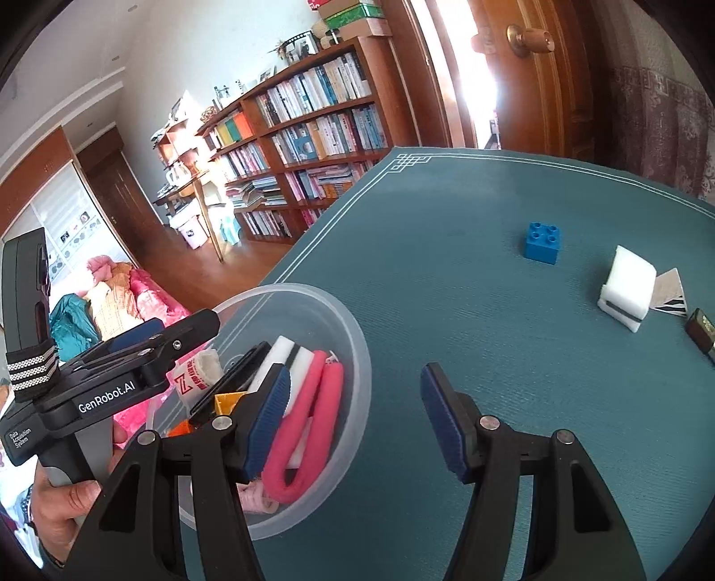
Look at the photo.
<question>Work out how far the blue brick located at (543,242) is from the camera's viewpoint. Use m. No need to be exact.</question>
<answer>I'd estimate 0.2 m.</answer>
